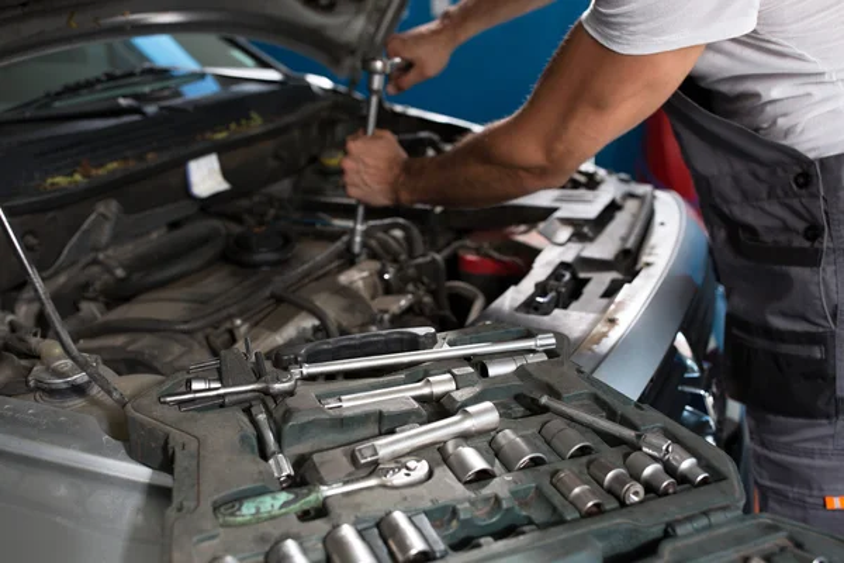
Query: Depth check: is the point at 744,62 in front of the point at 117,476 from the camera's point of view? Return a boolean.
Result: false
Query: Tell me the distance between the camera and the ratchet handle. [metres]
Result: around 0.98 meters
Query: If I'm looking through this camera, how far away is the point at 791,72? [metres]
Result: around 1.36 meters
Query: What's the distance to the point at 698,27 from the camera position? [metres]
Result: around 1.23 meters
Query: Next, the distance between the point at 744,62 and the ratchet handle located at 269,505. [metres]
Result: around 0.76 meters
Query: How far apart are the point at 791,72 and the point at 117,476 in real space, point to point? [metres]
Result: around 0.86 meters
